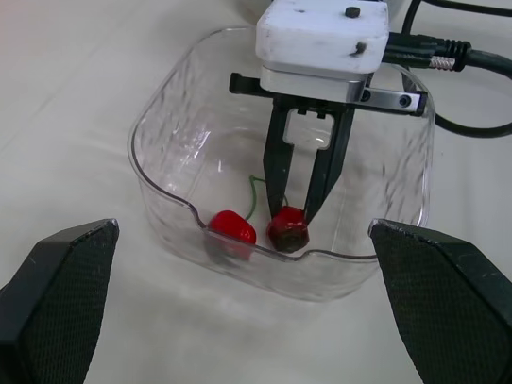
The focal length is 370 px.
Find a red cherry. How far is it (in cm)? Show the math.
Position in the image: (288, 227)
Edge pixels: (267, 236), (306, 223)
Span in the image = √((306 - 267)² + (236 - 223)²) = 41 px
Physical span ≈ 2.5 cm
Distance = focal length × physical span / span in the image = 370 × 2.5 / 41 = 22.6 cm
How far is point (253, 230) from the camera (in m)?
0.228
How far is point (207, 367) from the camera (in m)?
0.197
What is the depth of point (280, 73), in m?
0.136
